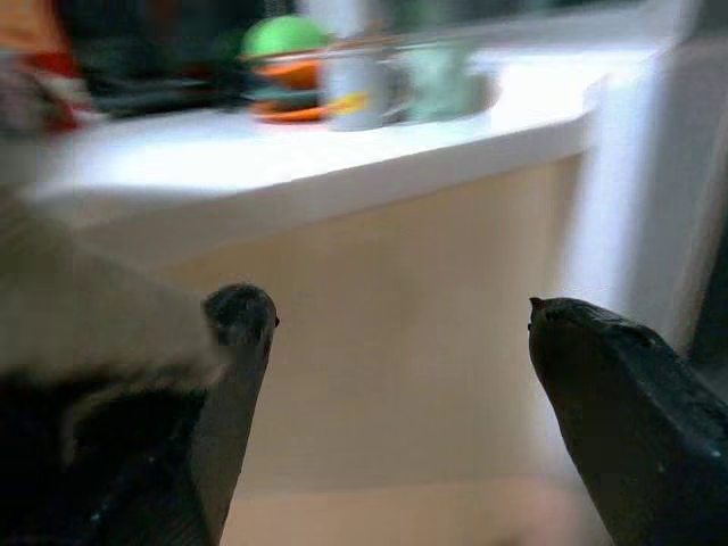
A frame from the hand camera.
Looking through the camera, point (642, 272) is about 19 in away.
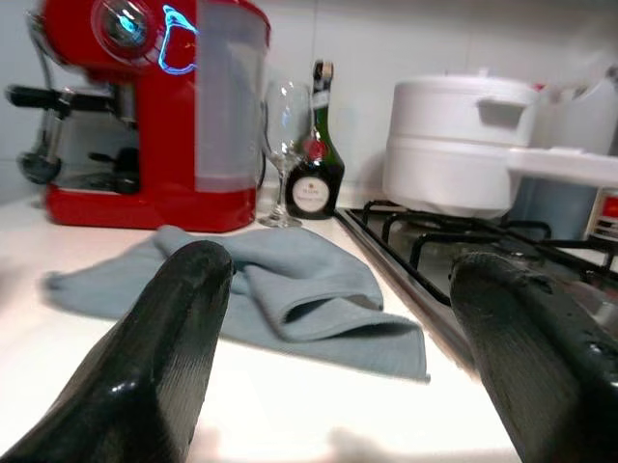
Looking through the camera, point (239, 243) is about 13 in away.
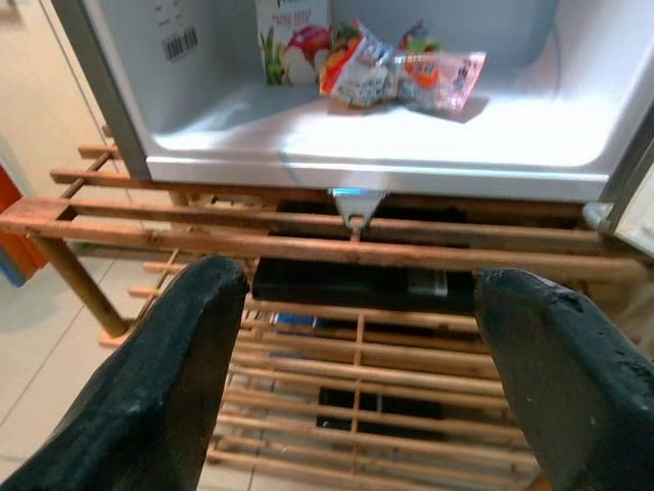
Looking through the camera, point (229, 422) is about 27 in away.
